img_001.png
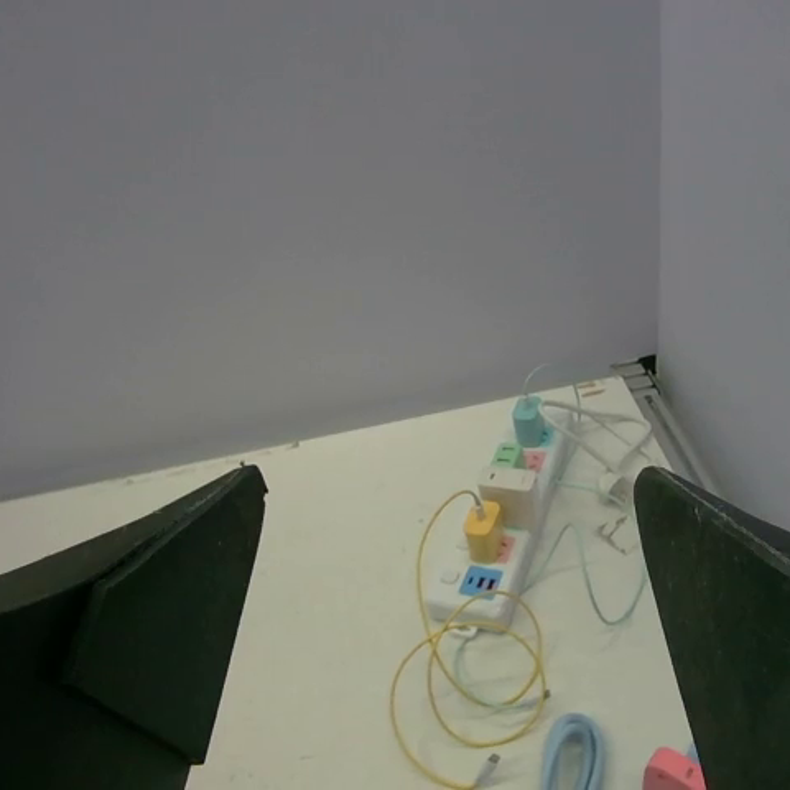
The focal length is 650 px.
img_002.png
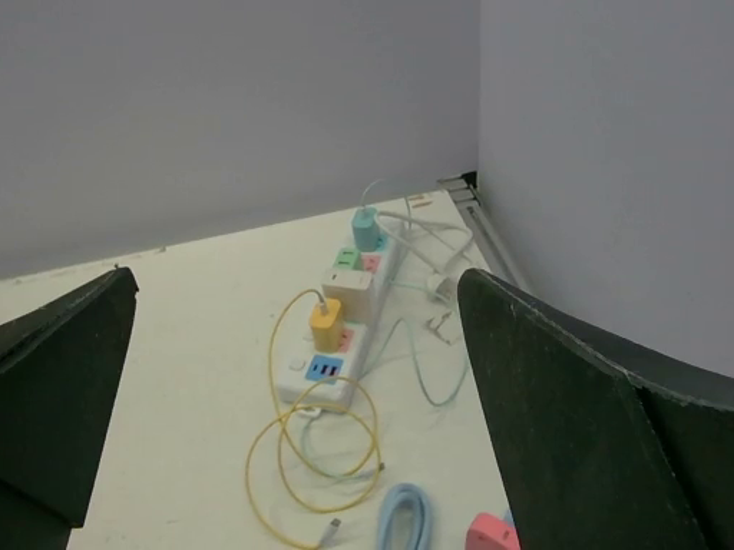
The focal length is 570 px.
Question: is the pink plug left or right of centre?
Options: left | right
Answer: right

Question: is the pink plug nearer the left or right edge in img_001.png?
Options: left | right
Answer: right

